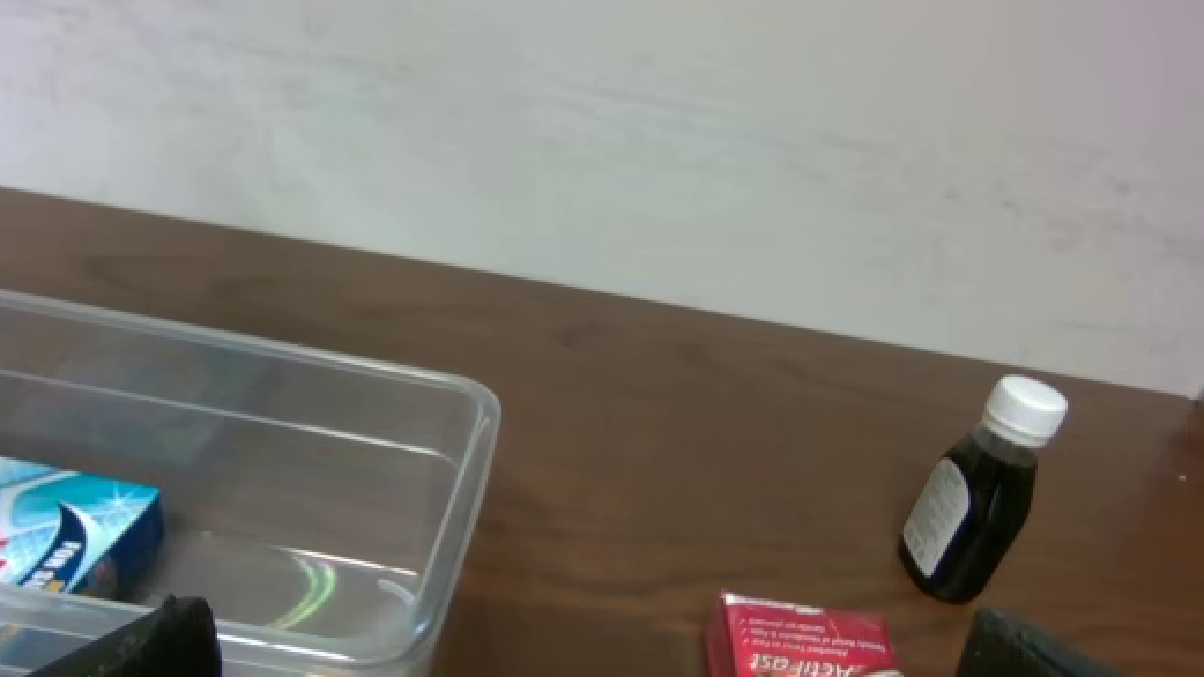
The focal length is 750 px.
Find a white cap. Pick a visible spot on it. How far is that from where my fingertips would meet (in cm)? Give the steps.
Where the fingertips would meet: at (585, 665), depth ≈ 9.5 cm
White cap: at (1027, 405), depth ≈ 32.6 cm
Ahead = object depth - fingertip depth = 32.6 - 9.5 = 23.1 cm
Right of the fingertips ≈ 19.3 cm
Down from the fingertips ≈ -2.8 cm
Straight-line distance = √(ahead² + right² + down²) = √(23.1² + 19.3² + (-2.8)²) = 30.2 cm
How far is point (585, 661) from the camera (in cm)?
30.0
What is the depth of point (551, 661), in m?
0.30
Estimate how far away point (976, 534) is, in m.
0.34
